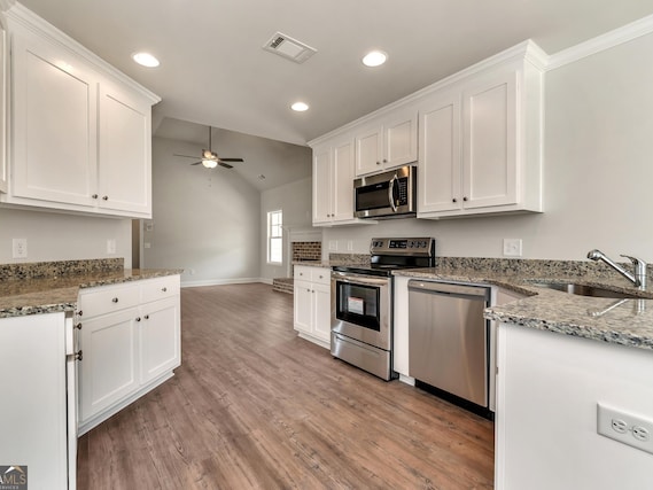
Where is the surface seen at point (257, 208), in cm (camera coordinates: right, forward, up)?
(-210, 921, 111)

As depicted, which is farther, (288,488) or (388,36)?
(388,36)

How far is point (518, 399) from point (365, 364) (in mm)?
1966

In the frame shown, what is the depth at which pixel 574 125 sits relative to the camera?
2143mm

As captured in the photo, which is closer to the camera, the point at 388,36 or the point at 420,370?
the point at 388,36

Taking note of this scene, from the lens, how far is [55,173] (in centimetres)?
188

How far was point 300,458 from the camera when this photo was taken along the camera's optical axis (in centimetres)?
163

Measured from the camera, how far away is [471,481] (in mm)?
1482

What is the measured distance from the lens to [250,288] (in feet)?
25.5

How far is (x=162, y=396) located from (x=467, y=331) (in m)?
2.27

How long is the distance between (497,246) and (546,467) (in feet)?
6.39

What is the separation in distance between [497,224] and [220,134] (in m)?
6.21

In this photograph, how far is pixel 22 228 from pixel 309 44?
228cm

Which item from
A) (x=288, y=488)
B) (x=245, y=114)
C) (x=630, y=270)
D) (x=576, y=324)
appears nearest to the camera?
(x=576, y=324)

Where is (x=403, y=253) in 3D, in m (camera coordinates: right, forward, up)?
(0.78, 3.11, -0.08)

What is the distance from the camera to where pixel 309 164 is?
700cm

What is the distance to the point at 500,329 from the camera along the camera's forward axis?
0.92m

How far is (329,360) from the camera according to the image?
300cm

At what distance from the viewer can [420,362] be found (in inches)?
93.7

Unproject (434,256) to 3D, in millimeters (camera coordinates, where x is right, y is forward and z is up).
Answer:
(1017, 2898, -110)

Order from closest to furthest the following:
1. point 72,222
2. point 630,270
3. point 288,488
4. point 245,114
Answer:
point 288,488 < point 630,270 < point 72,222 < point 245,114

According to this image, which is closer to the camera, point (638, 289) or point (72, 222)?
point (638, 289)

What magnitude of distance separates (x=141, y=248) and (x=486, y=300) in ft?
25.1
